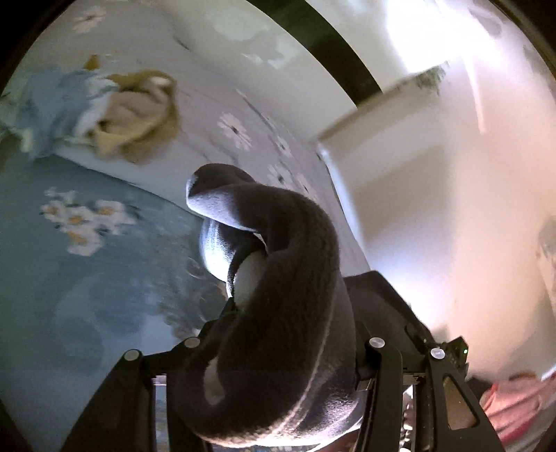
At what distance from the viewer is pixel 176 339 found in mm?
323

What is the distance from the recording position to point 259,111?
1.08m

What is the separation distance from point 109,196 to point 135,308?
0.23 m

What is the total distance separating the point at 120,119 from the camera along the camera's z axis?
0.29 meters

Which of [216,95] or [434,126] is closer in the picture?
[216,95]

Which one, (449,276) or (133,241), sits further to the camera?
(449,276)

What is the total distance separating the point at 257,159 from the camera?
0.76 m

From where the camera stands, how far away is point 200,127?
22.70 inches

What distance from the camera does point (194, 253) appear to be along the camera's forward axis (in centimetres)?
44.1

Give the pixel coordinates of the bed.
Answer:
(70, 296)

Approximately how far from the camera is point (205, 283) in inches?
16.87

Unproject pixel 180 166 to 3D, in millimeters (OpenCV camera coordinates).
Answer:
(-239, -181, 456)

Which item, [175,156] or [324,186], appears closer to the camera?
[175,156]

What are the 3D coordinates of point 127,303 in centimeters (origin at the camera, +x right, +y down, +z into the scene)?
(-25.9, 10.6, 28.5)

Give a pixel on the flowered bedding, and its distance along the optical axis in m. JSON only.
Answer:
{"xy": [243, 132], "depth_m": 0.790}

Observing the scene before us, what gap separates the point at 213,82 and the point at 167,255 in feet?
3.16

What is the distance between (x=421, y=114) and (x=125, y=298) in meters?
1.97

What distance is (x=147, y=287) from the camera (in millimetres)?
329

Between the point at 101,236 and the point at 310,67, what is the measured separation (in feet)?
5.12
